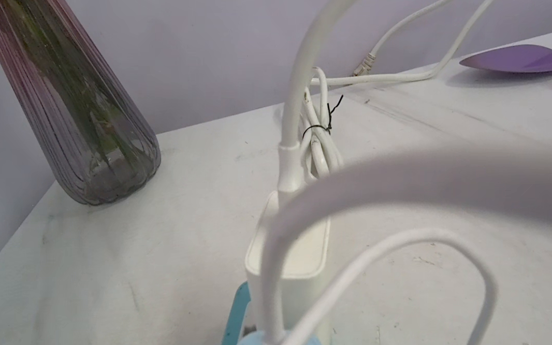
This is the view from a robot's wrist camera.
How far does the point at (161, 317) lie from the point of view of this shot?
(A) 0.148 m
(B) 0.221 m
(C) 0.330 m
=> B
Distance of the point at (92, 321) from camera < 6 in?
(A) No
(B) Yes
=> A
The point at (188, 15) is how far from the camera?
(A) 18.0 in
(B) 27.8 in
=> A
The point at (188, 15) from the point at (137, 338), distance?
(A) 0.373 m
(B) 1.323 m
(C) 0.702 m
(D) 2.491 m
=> A
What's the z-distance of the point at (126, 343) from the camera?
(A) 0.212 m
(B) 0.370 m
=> A
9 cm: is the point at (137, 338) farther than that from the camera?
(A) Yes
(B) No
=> A
